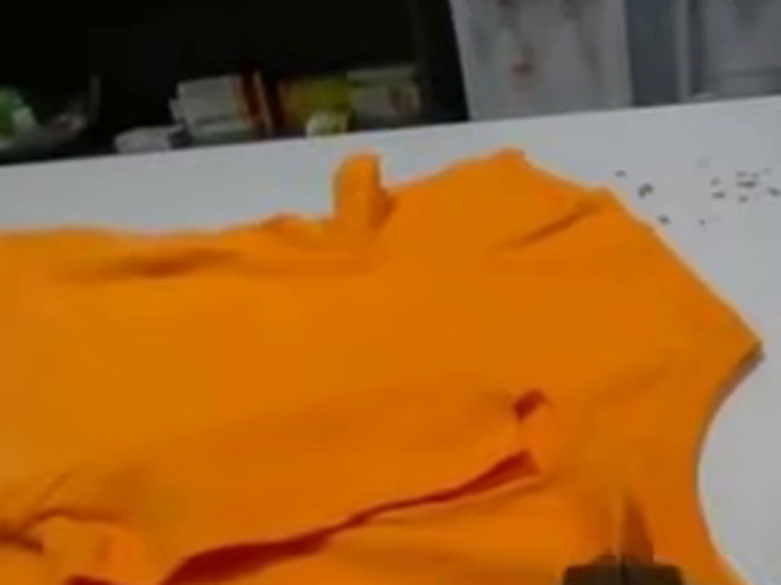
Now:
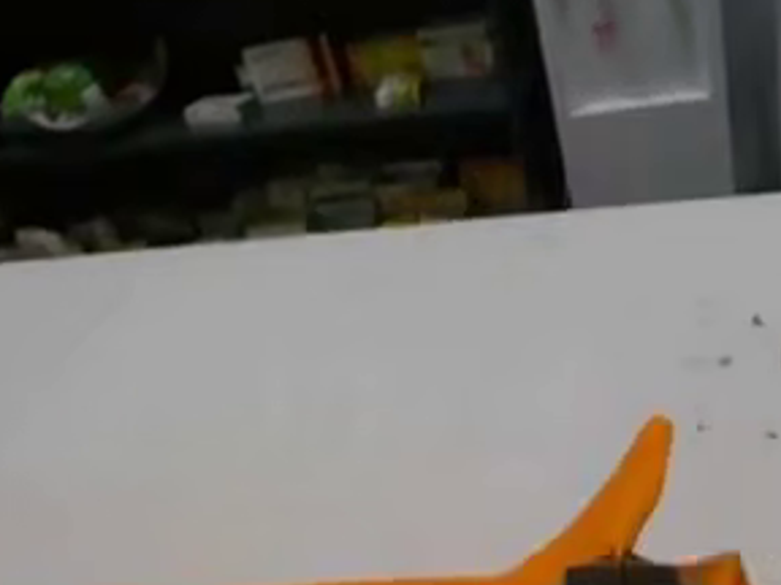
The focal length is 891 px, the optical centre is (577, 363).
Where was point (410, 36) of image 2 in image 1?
[341, 77]
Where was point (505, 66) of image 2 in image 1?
[430, 107]
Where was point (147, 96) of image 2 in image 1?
[79, 124]
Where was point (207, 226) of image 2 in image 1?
hidden
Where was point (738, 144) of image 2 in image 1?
hidden
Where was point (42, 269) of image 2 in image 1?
out of view
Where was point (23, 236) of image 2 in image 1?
out of view
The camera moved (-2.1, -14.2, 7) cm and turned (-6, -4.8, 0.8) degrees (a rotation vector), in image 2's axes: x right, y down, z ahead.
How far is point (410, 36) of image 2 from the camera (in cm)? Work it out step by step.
Match in image 1: (341, 77)
Lens distortion: small
Corrected for the turn = (341, 77) rotated by (6, 4.8, -0.8) degrees = (407, -20)
Shift in y = -20 - 36 = -56 px
Pixels from centre = -20 - 363 = -383 px
Depth = (focal length * move down - pixels from centre * move ahead) / shift = (891 * (-14.2) - (-383) * 7) / (-56) = (-12652.2 - (-2681)) / (-56) = -9971.2 / (-56) = 178.1 cm
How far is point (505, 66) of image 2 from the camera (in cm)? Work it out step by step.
Match in image 1: (430, 107)
Lens distortion: small
Corrected for the turn = (430, 107) rotated by (6, 4.8, -0.8) degrees = (498, 7)
Shift in y = 7 - 66 = -59 px
Pixels from centre = 7 - 363 = -356 px
Depth = (focal length * move down - pixels from centre * move ahead) / shift = (891 * (-14.2) - (-356) * 7) / (-59) = (-12652.2 - (-2492)) / (-59) = -10160.2 / (-59) = 172.2 cm
